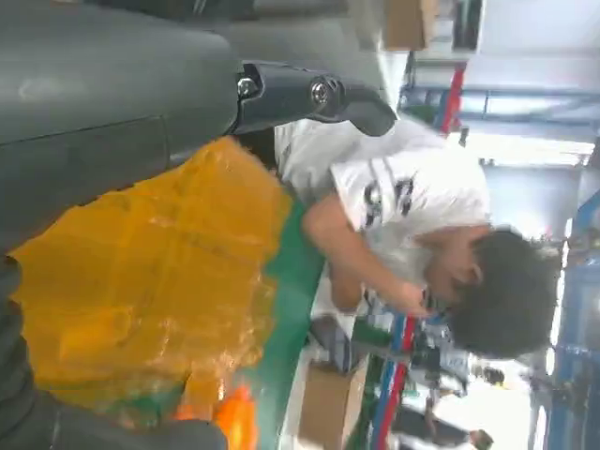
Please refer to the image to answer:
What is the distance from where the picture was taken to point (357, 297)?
112.6cm

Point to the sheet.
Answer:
[153, 272]

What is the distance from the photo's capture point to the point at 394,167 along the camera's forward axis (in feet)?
2.443

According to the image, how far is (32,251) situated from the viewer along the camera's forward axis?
0.304 m

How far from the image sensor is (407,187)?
0.747 m
